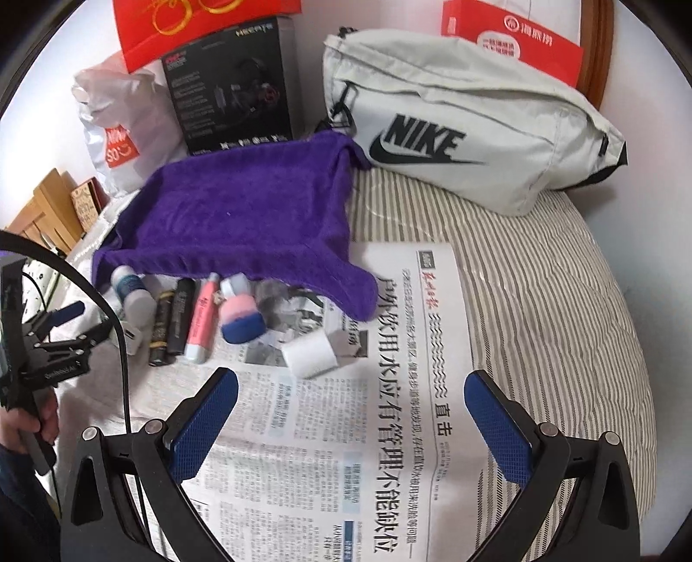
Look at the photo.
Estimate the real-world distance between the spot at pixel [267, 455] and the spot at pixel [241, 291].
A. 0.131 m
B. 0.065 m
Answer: A
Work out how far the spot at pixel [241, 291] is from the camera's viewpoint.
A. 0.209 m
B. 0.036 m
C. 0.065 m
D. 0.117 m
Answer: A
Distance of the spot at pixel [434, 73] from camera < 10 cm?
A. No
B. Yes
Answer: A
